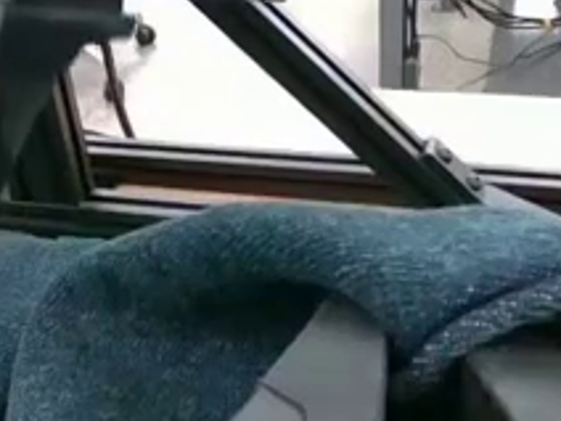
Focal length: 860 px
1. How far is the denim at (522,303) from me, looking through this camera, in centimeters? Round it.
9
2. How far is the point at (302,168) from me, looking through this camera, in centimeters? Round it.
45
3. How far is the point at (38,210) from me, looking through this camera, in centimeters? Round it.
43
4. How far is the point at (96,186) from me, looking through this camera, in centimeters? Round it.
47
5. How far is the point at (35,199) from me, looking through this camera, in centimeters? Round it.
44
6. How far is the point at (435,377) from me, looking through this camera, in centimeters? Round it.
9
